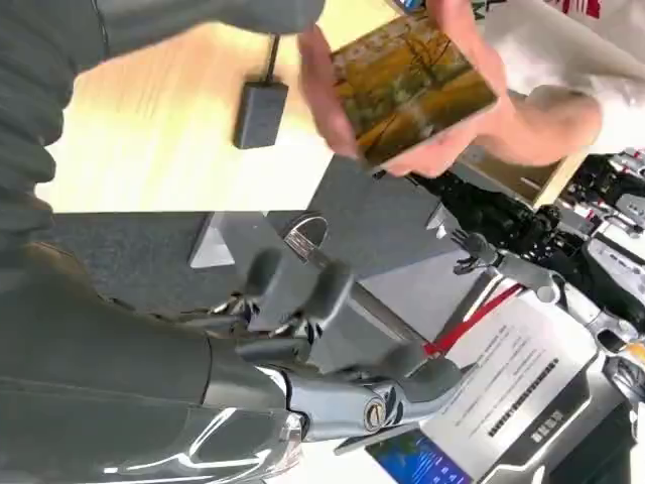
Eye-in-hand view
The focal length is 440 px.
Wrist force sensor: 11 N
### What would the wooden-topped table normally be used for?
Working at or putting things on

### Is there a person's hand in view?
Yes, a person's hand is in view near the top.

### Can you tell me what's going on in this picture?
A dark robot hand reaches out near a light wooden table while someone holds up a flat rectangular item with an autumn-coloured scene on it, with more robotic equipment in the background.

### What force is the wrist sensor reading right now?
The wrist force sensor is reading 11 N.

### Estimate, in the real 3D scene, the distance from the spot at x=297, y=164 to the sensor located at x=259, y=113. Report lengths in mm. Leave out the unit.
135

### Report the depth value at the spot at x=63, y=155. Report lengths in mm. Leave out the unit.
359

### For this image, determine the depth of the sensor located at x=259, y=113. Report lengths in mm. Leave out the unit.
466

